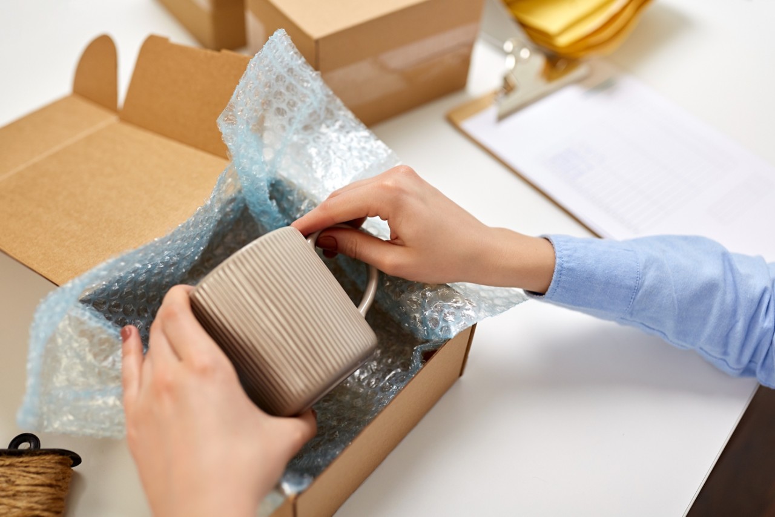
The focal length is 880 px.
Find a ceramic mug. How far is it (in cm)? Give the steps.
Pixel: (285, 321)
Edge pixels: (234, 254), (333, 386)
Size in the image = √((333 - 234)² + (386 - 254)²) = 165 px
Real size ≈ 9.7 cm
Distance = focal length × real size / size in the image = 880 × 9.7 / 165 = 51.7 cm
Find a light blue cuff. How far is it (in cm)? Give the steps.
Pixel: (593, 275)
Edge pixels: (554, 267), (638, 285)
Size in the image = √((638 - 554)² + (285 - 267)²) = 86 px
Real size ≈ 6.2 cm
Distance = focal length × real size / size in the image = 880 × 6.2 / 86 = 63.4 cm
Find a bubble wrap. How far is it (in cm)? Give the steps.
Pixel: (243, 209)
Edge pixels: (18, 418), (398, 162)
Size in the image = √((398 - 18)² + (418 - 162)²) = 458 px
Real size ≈ 32.0 cm
Distance = focal length × real size / size in the image = 880 × 32.0 / 458 = 61.5 cm
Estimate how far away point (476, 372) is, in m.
0.665
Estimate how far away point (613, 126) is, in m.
0.846
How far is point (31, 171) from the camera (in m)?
0.649
